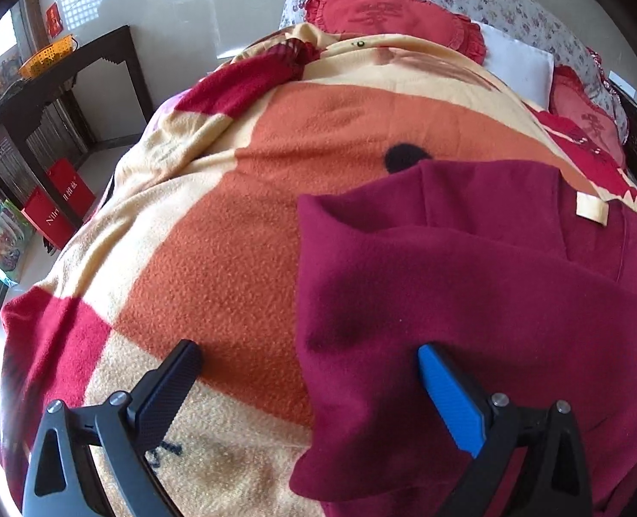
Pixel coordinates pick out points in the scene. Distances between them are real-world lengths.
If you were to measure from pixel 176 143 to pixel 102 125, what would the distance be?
2.011 m

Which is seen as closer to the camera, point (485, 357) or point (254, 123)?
point (485, 357)

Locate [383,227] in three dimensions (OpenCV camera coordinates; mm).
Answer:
(34, -16, 134)

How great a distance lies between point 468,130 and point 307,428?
0.218 metres

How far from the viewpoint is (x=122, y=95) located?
104.3 cm

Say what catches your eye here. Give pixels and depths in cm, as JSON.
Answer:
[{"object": "blanket", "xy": [242, 248], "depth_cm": 13.2}]

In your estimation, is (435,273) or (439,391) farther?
(435,273)

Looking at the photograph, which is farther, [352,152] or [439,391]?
[352,152]

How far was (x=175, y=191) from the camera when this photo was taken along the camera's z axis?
16.2 cm

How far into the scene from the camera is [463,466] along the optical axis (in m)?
0.077

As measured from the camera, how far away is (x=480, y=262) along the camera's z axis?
0.376 feet

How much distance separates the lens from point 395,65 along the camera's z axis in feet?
0.696

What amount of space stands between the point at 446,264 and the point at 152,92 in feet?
5.654

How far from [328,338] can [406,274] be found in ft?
0.139

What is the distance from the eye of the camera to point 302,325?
10.3 centimetres

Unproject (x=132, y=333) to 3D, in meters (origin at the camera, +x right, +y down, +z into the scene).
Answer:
(-0.094, 0.038, 0.105)

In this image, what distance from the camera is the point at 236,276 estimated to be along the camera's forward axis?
124 mm

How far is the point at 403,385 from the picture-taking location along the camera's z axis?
0.091 meters
